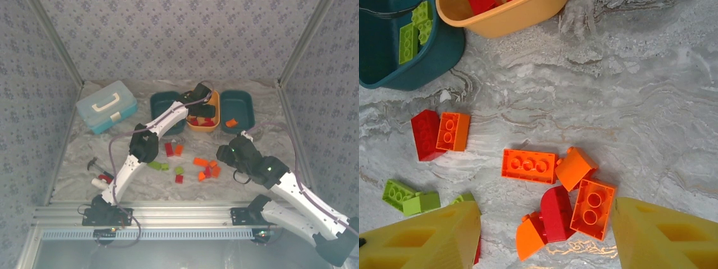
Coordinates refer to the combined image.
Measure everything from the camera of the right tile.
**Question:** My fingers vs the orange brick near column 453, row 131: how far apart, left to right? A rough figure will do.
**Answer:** Approximately 11 centimeters to the left.

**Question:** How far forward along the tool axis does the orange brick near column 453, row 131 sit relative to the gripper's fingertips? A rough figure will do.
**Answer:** The orange brick near column 453, row 131: 21 centimeters.

